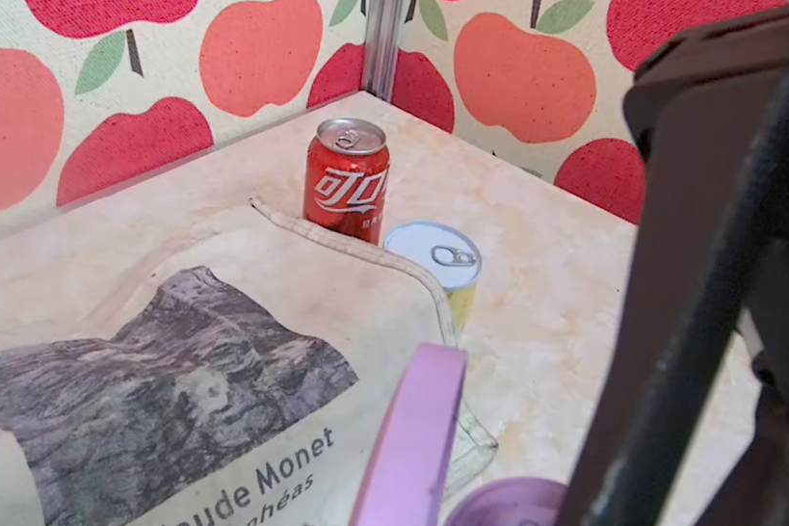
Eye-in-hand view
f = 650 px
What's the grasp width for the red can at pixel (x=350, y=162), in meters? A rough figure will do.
0.06 meters
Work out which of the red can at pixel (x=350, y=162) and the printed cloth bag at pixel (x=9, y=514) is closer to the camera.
the printed cloth bag
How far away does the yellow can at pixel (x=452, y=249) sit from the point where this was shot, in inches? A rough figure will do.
19 inches
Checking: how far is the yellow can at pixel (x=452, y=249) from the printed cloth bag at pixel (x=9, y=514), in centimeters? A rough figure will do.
33 centimeters
